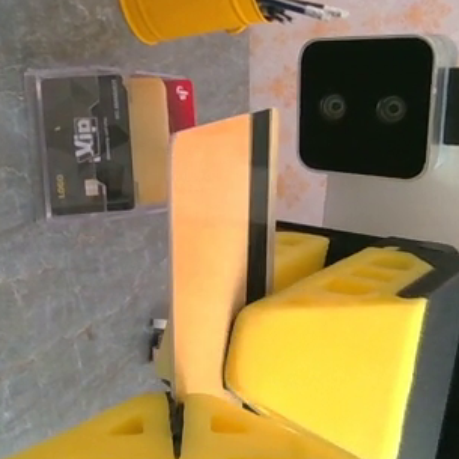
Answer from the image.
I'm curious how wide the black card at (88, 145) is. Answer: A grasp on the black card at (88, 145) requires a jaw opening of about 6 cm.
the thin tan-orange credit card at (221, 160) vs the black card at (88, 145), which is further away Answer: Out of the thin tan-orange credit card at (221, 160) and the black card at (88, 145), the one further from the camera is the black card.
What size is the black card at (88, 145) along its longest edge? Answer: The maximum extent of the black card at (88, 145) is roughly 9 cm.
